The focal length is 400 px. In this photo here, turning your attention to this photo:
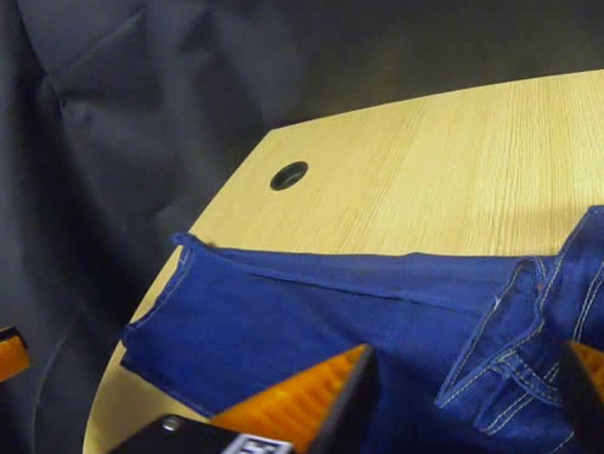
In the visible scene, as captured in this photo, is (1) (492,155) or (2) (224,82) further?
(2) (224,82)

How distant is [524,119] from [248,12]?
0.381 metres

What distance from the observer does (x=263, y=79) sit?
1.750 ft

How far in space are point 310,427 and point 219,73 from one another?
568 millimetres

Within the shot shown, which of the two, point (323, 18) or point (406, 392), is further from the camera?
point (323, 18)

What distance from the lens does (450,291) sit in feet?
0.799

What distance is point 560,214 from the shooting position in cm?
24.0

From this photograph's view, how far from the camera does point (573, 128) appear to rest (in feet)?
0.937

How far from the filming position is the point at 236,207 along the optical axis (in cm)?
53.0

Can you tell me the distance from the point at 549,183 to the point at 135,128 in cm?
64.7

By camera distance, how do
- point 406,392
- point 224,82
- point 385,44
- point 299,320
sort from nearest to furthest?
point 406,392 < point 299,320 < point 385,44 < point 224,82

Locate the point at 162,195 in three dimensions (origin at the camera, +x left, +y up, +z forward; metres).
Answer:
(0.277, 0.058, 0.722)

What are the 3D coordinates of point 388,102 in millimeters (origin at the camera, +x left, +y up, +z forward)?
(-108, 186, 483)

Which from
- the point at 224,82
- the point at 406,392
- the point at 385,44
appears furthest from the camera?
the point at 224,82

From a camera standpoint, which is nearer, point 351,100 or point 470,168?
point 470,168

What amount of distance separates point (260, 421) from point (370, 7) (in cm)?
43.4

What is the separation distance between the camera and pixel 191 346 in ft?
1.097

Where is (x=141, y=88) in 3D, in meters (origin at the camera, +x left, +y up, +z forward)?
(0.301, 0.245, 0.600)

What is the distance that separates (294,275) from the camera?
1.113 feet

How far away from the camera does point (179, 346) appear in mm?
342

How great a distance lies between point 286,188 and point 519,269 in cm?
32.7

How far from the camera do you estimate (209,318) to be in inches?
13.93

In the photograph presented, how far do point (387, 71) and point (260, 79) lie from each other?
0.641 ft
